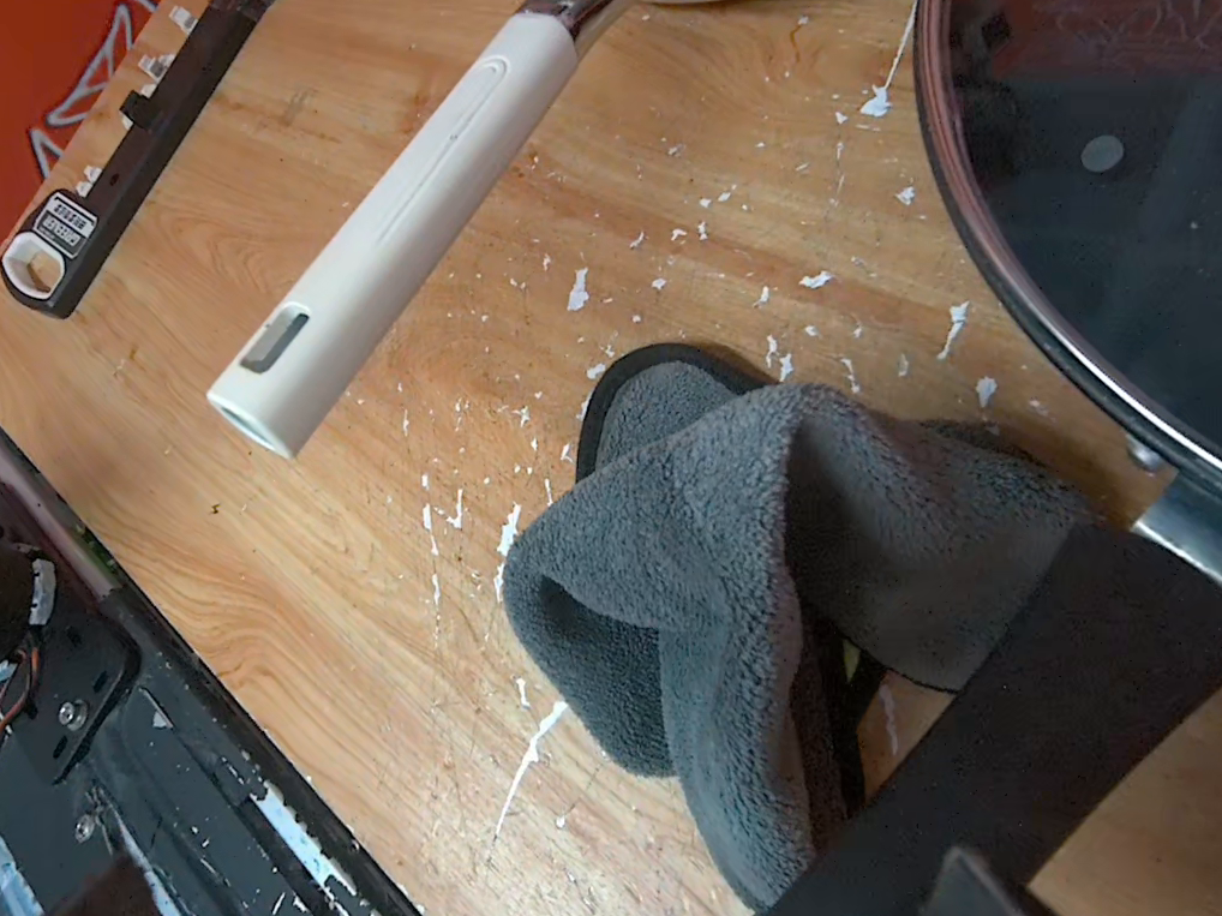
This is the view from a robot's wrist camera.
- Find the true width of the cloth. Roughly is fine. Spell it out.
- One hundred thirty-nine millimetres
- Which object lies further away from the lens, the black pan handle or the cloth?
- The cloth
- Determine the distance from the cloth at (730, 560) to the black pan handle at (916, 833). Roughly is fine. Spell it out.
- Sixty-one millimetres
